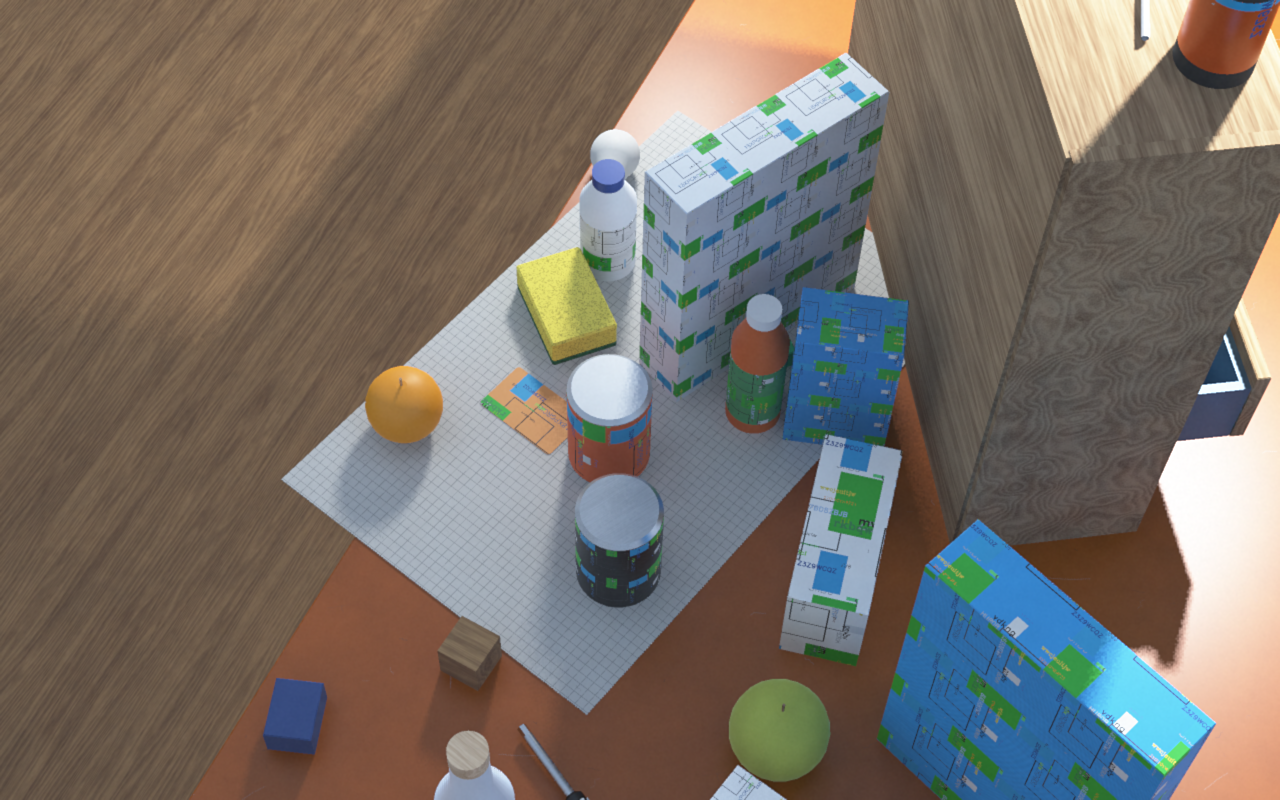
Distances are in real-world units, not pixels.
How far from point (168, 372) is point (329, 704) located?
1.209 m

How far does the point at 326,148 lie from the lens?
3.029 m

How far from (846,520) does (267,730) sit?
50.6 centimetres

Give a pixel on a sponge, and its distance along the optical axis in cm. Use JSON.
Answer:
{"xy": [566, 305], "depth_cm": 188.5}

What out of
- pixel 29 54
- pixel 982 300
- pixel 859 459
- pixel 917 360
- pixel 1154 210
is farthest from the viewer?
pixel 29 54

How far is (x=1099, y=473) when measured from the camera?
1.706m

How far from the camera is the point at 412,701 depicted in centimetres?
170.3

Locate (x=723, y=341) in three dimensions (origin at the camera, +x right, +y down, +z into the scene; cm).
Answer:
(7.6, -5.3, 184.2)

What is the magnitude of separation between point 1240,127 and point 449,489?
0.775 meters

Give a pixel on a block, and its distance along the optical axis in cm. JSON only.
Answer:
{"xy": [295, 716], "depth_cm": 166.2}

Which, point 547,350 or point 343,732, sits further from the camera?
point 547,350

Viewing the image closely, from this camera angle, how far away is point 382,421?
1.798 meters

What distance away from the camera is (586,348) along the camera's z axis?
188.6cm

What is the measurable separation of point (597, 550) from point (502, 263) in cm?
129.6

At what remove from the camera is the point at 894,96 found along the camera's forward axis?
1826 millimetres

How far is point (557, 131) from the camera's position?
3054 millimetres

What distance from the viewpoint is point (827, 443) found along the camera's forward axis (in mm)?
1735

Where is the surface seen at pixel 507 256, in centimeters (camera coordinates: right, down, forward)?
(-19.1, -20.7, 292.5)

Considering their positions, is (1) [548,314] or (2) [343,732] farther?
(1) [548,314]
